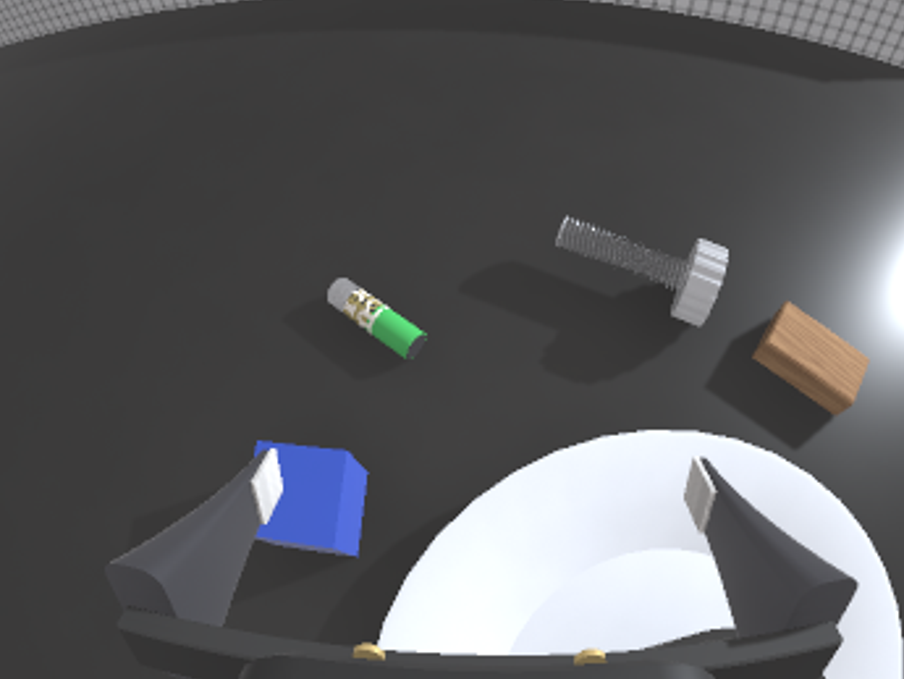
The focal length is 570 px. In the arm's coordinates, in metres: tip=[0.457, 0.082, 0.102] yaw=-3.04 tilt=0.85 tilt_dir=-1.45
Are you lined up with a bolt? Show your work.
Bolt: pixel (693, 284)
Spot straight below the gripper: (487, 520)
Offset right in the image ~ 0.088 m
Offset up in the image ~ 0.095 m
Image right, in the arm's axes = (cos(yaw), sin(yaw)) = (cos(-3.04), sin(-3.04)) = (-0.995, -0.101)
Image up, in the arm's axes = (-sin(yaw), cos(yaw)) = (0.101, -0.995)
Move = offset right * image right + offset up * image up = 0.088 * (-0.995, -0.101) + 0.095 * (0.101, -0.995) = (-0.078, -0.103) m
New position = tip + move = (0.457, 0.082) + (-0.078, -0.103) = (0.379, -0.021) m
Length of the move = sqrt((-0.078)**2 + (-0.103)**2) = 0.129 m
Lined up (within 0.02 m)? 0.129 >= 0.02, so no
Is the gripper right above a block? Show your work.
Block: pixel (315, 499)
Spot straight below the gripper: (487, 520)
Offset right in the image ~ -0.061 m
Offset up in the image ~ 0.002 m
Image right, in the arm's axes = (cos(yaw), sin(yaw)) = (cos(-3.04), sin(-3.04)) = (-0.995, -0.101)
Image up, in the arm's axes = (-sin(yaw), cos(yaw)) = (0.101, -0.995)
Move = offset right * image right + offset up * image up = -0.061 * (-0.995, -0.101) + 0.002 * (0.101, -0.995) = (0.061, 0.004) m
New position = tip + move = (0.457, 0.082) + (0.061, 0.004) = (0.518, 0.086) m
Length of the move = sqrt(0.061**2 + 0.004**2) = 0.061 m
Lined up (within 0.02 m)? 0.061 >= 0.02, so no
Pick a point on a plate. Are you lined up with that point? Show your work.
Plate: pixel (643, 570)
Spot straight below the gripper: (487, 520)
Offset right in the image ~ 0.062 m
Offset up in the image ~ -0.020 m
Image right, in the arm's axes = (cos(yaw), sin(yaw)) = (cos(-3.04), sin(-3.04)) = (-0.995, -0.101)
Image up, in the arm's axes = (-sin(yaw), cos(yaw)) = (0.101, -0.995)
Move = offset right * image right + offset up * image up = 0.062 * (-0.995, -0.101) + (-0.020) * (0.101, -0.995) = (-0.064, 0.014) m
New position = tip + move = (0.457, 0.082) + (-0.064, 0.014) = (0.393, 0.096) m
Length of the move = sqrt((-0.064)**2 + 0.014**2) = 0.066 m
Lined up (within 0.02 m)? 0.066 >= 0.02, so no
